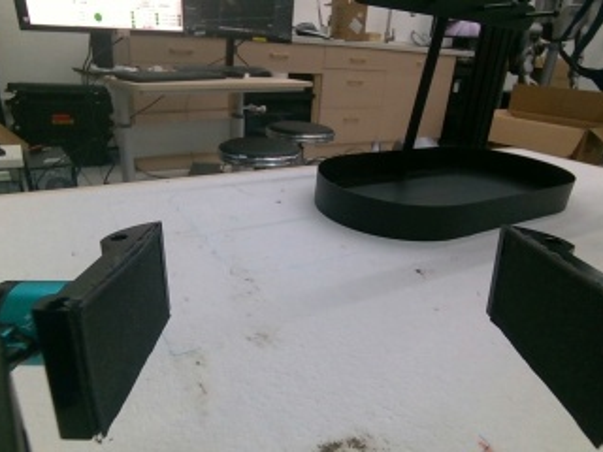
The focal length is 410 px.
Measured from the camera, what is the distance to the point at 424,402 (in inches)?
7.06

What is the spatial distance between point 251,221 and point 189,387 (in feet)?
0.606

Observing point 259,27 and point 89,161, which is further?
point 89,161

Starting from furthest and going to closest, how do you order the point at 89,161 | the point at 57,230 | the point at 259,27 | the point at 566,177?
the point at 89,161 > the point at 259,27 > the point at 566,177 > the point at 57,230

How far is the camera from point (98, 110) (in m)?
2.428

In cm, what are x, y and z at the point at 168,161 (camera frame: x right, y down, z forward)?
(-73.9, -36.1, 224.9)

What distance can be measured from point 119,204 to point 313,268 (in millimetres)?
196

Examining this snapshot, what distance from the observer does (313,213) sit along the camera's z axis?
1.215 ft

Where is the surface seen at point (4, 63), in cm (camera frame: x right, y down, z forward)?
(-190.2, -104.5, 254.0)

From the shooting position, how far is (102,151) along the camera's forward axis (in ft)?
8.287

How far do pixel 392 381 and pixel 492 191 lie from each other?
34.9 cm

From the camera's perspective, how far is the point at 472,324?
0.233 m

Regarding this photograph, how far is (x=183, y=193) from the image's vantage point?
1.310ft

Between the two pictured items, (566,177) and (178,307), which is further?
(566,177)

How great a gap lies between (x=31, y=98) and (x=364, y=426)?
9.073 ft

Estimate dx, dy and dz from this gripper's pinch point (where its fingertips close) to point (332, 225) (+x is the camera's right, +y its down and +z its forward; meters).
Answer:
(0.020, -0.008, 0.235)

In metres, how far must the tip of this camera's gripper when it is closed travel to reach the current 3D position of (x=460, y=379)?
0.123

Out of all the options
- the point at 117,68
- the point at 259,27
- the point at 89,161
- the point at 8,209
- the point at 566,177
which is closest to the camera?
the point at 8,209

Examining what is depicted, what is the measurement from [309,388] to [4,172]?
147.9 cm

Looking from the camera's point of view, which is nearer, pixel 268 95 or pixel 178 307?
pixel 178 307

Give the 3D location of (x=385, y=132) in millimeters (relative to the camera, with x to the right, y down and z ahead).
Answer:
(551, -616, 2719)

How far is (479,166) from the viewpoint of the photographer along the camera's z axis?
20.90 inches

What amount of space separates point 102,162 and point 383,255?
8.729 feet

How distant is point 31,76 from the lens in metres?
2.633

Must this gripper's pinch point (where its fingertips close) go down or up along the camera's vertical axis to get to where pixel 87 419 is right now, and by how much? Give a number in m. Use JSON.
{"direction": "down", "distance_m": 0.024}

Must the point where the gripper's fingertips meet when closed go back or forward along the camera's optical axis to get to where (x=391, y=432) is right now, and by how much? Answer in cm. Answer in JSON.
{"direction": "forward", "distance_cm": 5.0}

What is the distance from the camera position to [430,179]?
19.49 inches
